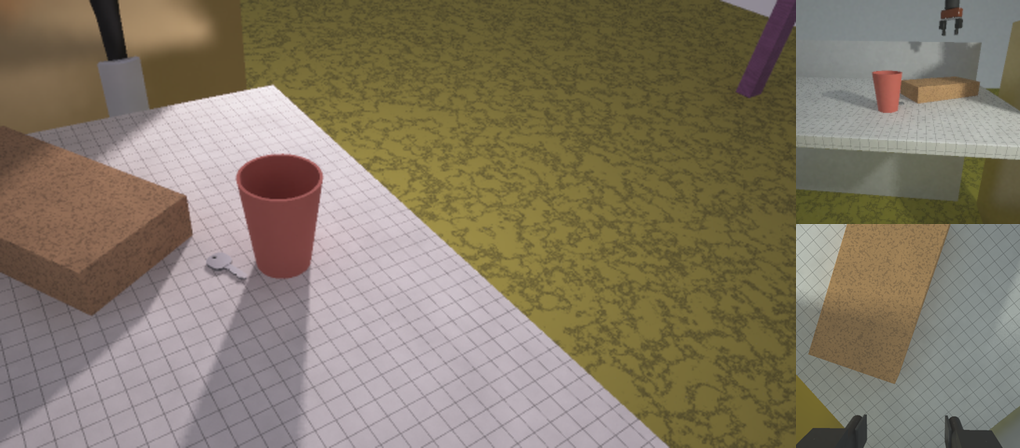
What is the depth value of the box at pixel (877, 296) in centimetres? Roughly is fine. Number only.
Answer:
28
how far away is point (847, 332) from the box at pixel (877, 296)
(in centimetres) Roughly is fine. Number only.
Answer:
7
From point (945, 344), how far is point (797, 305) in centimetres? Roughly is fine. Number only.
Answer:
26
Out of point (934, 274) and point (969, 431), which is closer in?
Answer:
point (969, 431)
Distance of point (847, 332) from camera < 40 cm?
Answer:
Yes
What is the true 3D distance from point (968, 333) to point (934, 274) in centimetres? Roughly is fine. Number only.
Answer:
11
